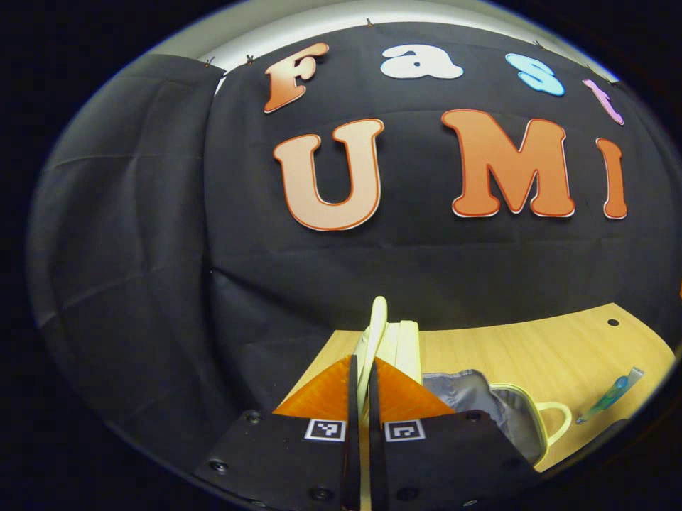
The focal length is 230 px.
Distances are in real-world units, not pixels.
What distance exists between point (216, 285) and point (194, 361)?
33.1cm

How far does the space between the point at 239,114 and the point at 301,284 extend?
724 mm

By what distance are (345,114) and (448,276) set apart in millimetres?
587

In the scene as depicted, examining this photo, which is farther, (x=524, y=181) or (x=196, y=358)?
(x=196, y=358)

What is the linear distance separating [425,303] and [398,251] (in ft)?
0.670

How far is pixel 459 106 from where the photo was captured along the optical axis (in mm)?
408

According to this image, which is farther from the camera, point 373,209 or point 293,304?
point 293,304

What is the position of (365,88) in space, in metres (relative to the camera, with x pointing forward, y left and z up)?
(0.469, -0.052, 0.531)

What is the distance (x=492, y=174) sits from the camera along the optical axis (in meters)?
0.439

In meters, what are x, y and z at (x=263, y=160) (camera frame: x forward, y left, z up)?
(0.627, 0.247, 0.337)

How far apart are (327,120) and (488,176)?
0.461 m

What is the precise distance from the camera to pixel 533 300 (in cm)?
51.5

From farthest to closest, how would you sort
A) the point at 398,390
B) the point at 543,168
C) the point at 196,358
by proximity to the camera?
the point at 196,358 → the point at 543,168 → the point at 398,390

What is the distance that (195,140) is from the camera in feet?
1.999

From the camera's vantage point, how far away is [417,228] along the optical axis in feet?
1.818

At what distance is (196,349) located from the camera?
604 millimetres

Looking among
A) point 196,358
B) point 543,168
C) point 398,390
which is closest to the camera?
point 398,390

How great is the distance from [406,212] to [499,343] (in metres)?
0.518

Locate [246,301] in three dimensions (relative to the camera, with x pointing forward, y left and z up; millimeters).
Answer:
(787, 356, -191)

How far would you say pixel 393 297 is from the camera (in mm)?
652

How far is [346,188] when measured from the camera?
1.911ft

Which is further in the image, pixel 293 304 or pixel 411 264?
pixel 293 304

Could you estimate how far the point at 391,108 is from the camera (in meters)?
0.468
